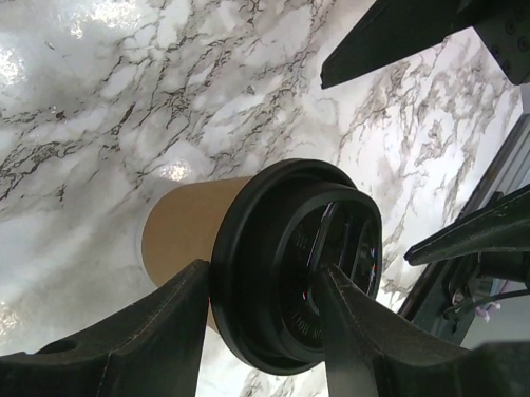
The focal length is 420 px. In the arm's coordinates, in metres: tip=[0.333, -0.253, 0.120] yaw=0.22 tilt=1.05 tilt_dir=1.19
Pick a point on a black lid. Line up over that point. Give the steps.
Black lid: pixel (300, 218)
Spot straight below the gripper: (262, 269)
Gap right in the image ≈ 0.008 m
Gap up in the image ≈ 0.019 m
Image right, in the arm's axes = (cos(yaw), sin(yaw)) = (cos(0.22), sin(0.22)) = (0.976, 0.218)
Image up, in the arm's axes = (-sin(yaw), cos(yaw)) = (-0.218, 0.976)
Move = gap right × image right + gap up × image up = 0.008 × (0.976, 0.218) + 0.019 × (-0.218, 0.976) = (0.004, 0.020) m
Goal = tip + move = (0.333, -0.253) + (0.004, 0.020) = (0.337, -0.233) m
Length of the move = √(0.004² + 0.020²) = 0.02040 m
Lined up already (within 0.02 m)? 0.02040 ≥ 0.02, so no
